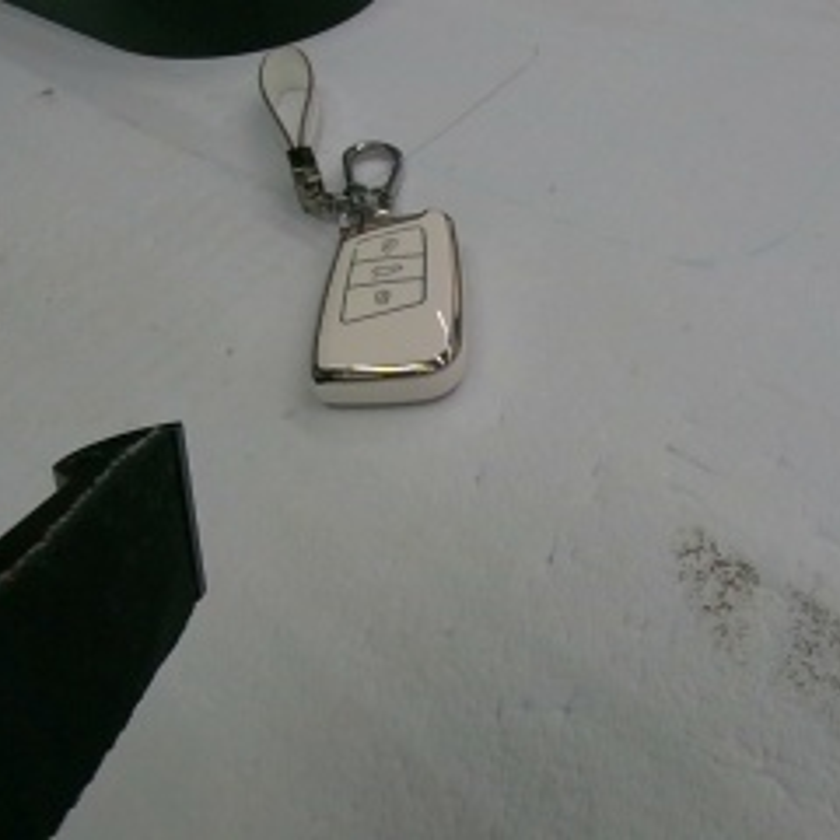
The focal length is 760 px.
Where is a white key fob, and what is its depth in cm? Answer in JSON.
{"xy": [390, 355], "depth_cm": 19.2}
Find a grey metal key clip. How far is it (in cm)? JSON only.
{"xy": [358, 204], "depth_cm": 24.5}
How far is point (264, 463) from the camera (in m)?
0.19
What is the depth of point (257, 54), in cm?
33.1
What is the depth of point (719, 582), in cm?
16.7
